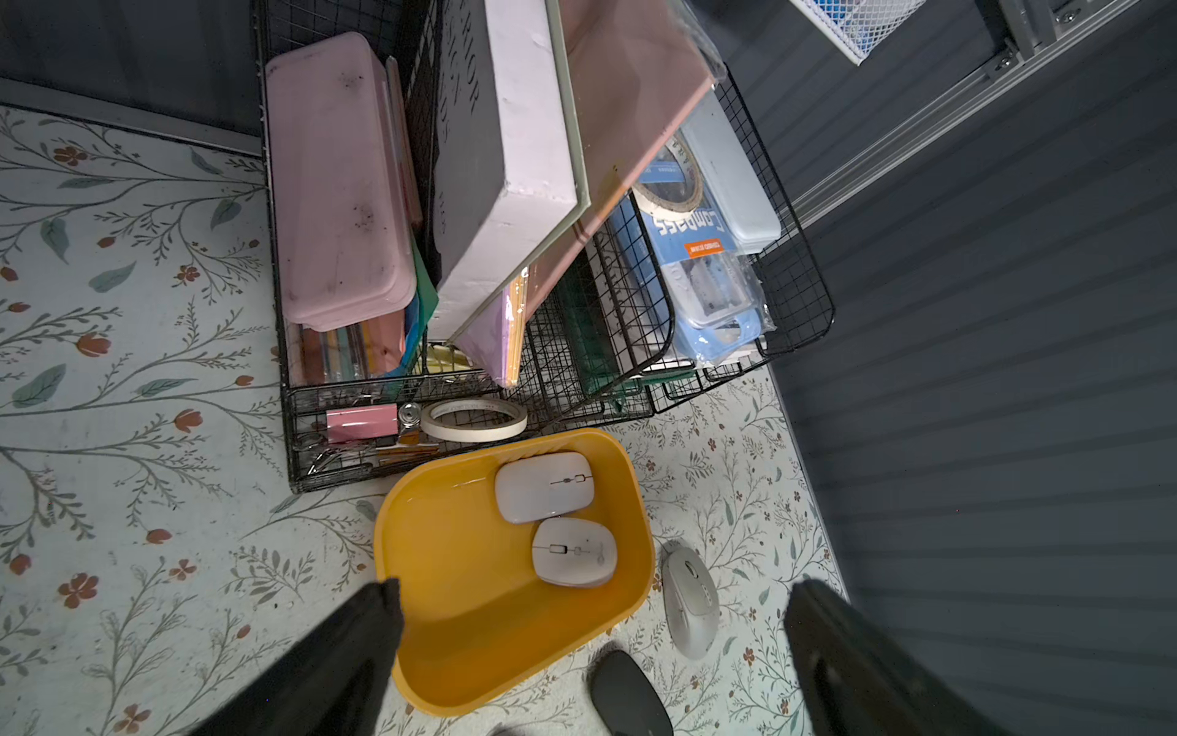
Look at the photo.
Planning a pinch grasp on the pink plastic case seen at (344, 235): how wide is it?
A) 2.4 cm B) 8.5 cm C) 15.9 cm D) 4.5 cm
B) 8.5 cm
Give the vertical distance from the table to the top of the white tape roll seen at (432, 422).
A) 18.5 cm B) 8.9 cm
B) 8.9 cm
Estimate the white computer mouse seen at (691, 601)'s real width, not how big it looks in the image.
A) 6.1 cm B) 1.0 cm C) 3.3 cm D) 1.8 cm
A) 6.1 cm
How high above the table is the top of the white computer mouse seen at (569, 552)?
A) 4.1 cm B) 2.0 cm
A) 4.1 cm
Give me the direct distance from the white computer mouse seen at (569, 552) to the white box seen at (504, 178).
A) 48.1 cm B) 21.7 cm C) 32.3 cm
C) 32.3 cm
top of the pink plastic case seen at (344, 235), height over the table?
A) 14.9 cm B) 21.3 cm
A) 14.9 cm
